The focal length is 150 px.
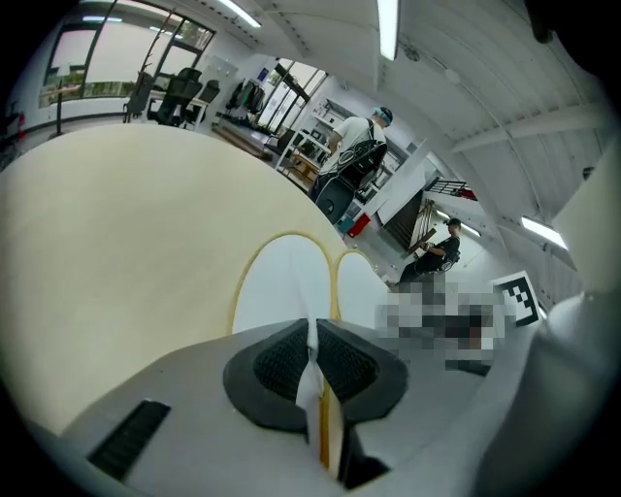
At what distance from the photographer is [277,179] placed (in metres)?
0.54

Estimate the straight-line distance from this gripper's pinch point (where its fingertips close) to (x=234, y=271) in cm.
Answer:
14.5

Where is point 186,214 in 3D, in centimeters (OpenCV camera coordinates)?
(-20.2, -5.4, 19.2)

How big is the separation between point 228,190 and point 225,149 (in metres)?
0.33

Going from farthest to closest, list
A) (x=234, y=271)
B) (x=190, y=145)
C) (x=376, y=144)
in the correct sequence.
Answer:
(x=376, y=144) > (x=190, y=145) > (x=234, y=271)

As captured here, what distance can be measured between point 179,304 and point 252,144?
419.9cm

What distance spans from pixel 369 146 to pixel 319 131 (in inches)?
81.79

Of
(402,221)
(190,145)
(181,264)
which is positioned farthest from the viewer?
(402,221)

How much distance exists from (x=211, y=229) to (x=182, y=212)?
59 millimetres

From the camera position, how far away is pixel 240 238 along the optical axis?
23.4 cm

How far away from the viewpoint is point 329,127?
238.3 cm

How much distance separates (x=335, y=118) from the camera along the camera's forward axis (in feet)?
8.18

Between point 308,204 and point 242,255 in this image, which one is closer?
point 242,255

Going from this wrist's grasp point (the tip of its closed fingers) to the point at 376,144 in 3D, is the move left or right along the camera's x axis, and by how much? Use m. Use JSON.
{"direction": "right", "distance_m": 0.532}

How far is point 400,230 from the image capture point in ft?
16.41

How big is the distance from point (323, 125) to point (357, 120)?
1.94 metres

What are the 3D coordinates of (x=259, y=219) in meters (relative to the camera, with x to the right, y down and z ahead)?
(-0.112, -0.059, 0.301)

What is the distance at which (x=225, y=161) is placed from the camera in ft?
1.29

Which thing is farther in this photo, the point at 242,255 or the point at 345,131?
the point at 345,131

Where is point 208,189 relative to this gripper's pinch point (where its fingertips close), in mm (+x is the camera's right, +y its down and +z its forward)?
(-226, -175, 150)

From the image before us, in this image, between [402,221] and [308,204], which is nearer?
[308,204]

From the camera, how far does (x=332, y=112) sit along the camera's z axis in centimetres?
245.4

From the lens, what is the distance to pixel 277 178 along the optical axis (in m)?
0.55

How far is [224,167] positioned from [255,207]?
7.63 inches

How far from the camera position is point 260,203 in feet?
1.14

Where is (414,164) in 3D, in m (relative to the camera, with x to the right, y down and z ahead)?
(1.981, -1.606, 2.281)
